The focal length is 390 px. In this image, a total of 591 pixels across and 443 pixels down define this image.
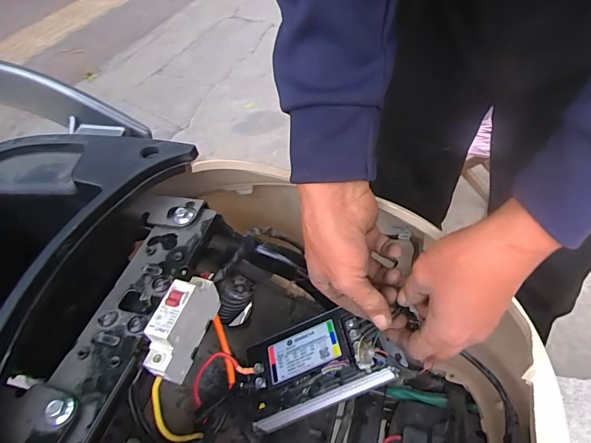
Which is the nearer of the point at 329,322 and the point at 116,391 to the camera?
the point at 116,391

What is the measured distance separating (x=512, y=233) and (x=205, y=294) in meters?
0.236

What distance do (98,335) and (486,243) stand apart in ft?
0.925

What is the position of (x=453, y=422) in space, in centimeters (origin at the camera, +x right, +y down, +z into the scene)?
(20.0, 25.5, 47.8)

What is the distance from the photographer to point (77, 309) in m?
0.335

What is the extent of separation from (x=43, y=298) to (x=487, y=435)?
1.610 feet

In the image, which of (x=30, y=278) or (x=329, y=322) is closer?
(x=30, y=278)

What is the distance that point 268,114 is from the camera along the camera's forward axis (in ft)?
5.835

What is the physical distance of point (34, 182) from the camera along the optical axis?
341 millimetres

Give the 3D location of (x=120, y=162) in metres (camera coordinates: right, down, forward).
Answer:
(-0.143, -0.049, 0.337)

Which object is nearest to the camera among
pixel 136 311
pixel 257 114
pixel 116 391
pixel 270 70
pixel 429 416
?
pixel 116 391

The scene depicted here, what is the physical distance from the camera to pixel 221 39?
85.76 inches

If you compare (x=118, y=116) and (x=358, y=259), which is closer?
(x=358, y=259)

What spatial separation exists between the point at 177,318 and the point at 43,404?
0.091 meters

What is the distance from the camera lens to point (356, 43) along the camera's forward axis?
272 mm

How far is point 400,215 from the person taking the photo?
33.6 centimetres

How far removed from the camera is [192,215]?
14.04 inches

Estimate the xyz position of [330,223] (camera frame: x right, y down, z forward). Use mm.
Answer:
(27, 2, 293)

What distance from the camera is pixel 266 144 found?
1.550 metres

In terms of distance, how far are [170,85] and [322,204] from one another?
1.910 meters

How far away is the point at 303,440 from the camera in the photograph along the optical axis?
0.525m

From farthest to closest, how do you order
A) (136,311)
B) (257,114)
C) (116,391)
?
1. (257,114)
2. (136,311)
3. (116,391)

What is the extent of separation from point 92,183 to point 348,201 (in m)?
0.204
